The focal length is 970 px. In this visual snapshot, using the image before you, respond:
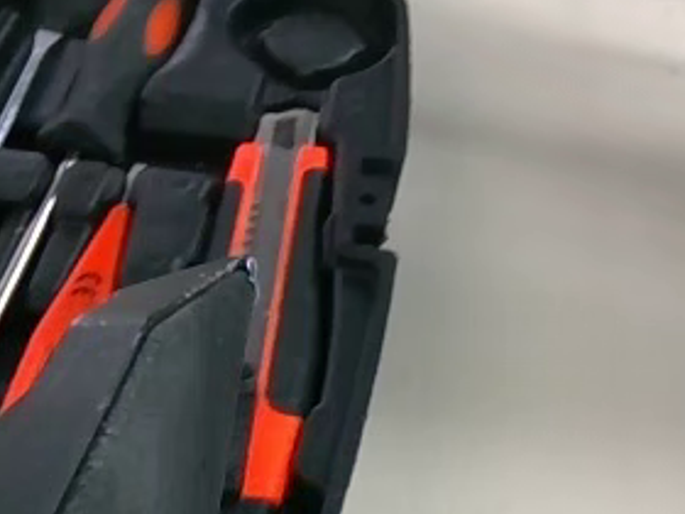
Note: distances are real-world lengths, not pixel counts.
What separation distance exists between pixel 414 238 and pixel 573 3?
0.145 meters

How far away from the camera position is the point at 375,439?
24.6cm

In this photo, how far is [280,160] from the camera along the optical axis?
29.6 cm

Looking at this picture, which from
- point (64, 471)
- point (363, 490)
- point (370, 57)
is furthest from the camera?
point (370, 57)

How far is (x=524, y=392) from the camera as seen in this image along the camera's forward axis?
0.255 metres

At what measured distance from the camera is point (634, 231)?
0.296 metres

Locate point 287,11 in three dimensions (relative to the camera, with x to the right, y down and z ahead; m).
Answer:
(-0.019, -0.087, 0.348)

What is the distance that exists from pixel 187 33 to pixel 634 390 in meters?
0.190

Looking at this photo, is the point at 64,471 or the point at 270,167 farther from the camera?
the point at 270,167

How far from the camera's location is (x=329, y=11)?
349 mm

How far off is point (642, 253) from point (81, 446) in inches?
9.77

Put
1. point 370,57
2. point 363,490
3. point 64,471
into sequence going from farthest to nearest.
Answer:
1. point 370,57
2. point 363,490
3. point 64,471

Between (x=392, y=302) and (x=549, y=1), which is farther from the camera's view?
(x=549, y=1)

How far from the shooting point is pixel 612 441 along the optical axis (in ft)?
0.808

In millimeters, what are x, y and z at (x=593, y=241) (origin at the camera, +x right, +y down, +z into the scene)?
(77, -5, 292)

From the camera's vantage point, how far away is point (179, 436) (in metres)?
0.084

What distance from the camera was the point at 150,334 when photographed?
79mm

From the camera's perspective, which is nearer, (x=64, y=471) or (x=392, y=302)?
(x=64, y=471)

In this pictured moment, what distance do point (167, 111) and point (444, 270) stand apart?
100mm

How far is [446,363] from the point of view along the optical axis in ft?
0.856

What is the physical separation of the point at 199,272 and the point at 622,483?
6.89 inches

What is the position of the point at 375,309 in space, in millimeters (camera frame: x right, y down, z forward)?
(9, 14, 249)
